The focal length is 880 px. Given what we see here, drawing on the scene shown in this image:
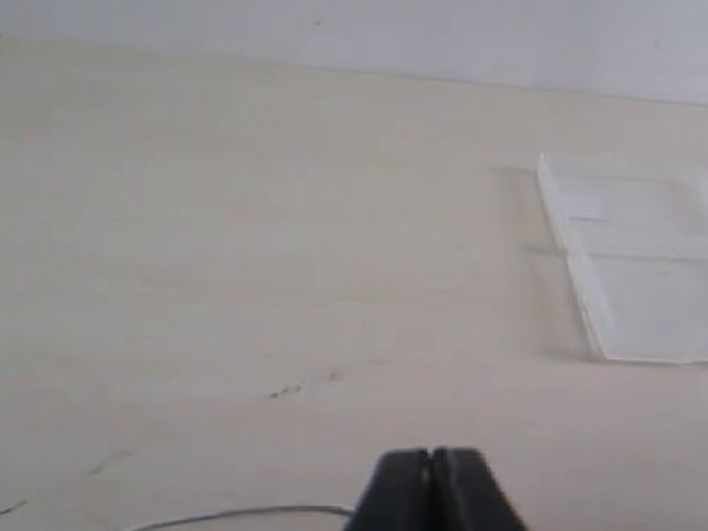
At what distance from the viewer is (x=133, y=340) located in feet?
1.314

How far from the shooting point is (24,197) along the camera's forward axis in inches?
19.28

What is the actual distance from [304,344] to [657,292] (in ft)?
0.633

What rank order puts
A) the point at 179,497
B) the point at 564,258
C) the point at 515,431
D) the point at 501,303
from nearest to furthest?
the point at 179,497
the point at 515,431
the point at 501,303
the point at 564,258

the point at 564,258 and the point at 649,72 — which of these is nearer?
the point at 564,258

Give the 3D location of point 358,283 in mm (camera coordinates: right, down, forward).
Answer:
(2, 9, 448)

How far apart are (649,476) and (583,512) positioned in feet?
0.122

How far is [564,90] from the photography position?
2.213ft

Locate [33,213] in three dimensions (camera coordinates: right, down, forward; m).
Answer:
(-0.167, -0.027, 0.477)

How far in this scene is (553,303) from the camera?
446 millimetres

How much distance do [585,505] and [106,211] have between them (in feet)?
0.960

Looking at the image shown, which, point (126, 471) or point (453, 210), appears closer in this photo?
point (126, 471)

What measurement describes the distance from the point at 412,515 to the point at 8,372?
1.051 feet

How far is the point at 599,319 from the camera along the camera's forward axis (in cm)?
43.5

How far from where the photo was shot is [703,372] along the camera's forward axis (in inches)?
16.10

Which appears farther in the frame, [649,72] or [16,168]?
[649,72]

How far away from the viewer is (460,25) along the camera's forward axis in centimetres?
64.8

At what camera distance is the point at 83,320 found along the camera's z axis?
409mm

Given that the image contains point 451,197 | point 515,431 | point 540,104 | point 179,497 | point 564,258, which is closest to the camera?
point 179,497

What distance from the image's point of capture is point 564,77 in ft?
2.198

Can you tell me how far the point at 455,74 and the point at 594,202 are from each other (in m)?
0.188

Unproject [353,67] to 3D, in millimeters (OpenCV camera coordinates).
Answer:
(0, -150, 669)

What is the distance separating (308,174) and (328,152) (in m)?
0.030
